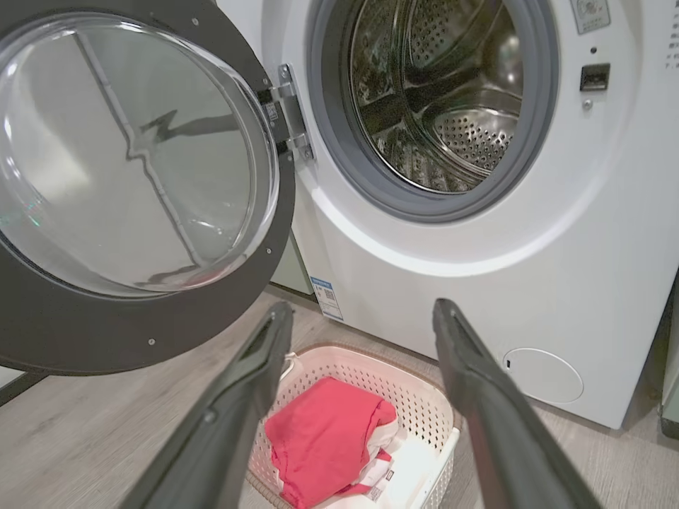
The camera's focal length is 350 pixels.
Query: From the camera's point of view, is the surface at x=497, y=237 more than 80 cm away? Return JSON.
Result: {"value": false}
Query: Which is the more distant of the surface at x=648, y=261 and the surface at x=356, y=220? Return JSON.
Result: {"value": "surface at x=356, y=220"}
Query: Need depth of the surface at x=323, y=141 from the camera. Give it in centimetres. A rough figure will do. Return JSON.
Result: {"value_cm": 55}
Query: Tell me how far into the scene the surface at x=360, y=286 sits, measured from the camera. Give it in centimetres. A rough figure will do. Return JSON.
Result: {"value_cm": 67}
